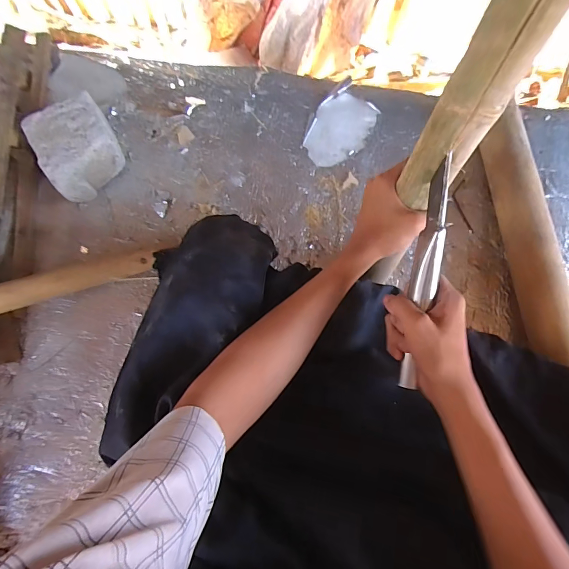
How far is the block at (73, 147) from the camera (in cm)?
60.0
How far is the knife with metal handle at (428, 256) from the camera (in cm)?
40.6
